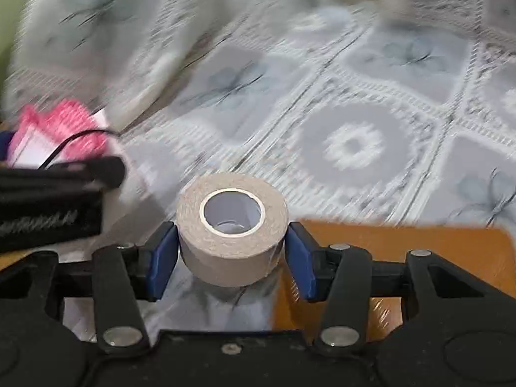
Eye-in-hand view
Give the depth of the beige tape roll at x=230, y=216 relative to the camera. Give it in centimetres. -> 13.5 cm
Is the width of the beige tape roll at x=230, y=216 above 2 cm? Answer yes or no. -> yes
